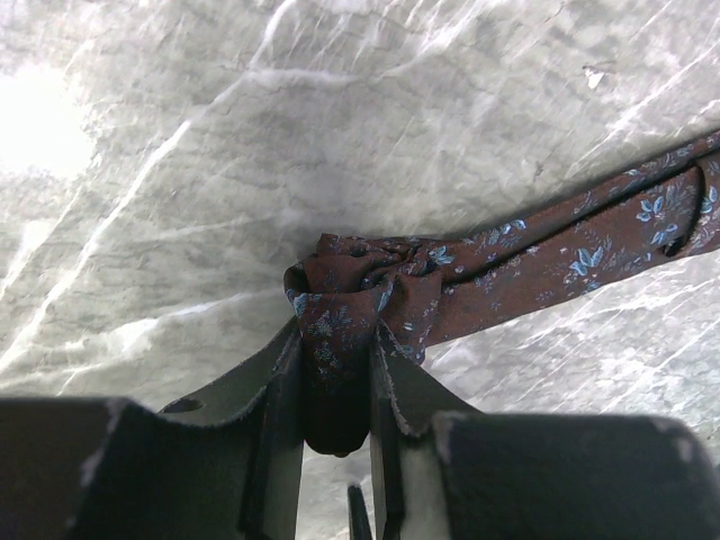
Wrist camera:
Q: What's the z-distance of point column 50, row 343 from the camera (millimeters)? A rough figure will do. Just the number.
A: 141
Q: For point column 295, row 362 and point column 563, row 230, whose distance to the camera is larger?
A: point column 563, row 230
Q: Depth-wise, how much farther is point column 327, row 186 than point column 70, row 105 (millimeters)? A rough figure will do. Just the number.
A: 34
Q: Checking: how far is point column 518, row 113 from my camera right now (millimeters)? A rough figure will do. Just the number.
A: 154
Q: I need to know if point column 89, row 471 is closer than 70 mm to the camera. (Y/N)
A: Y
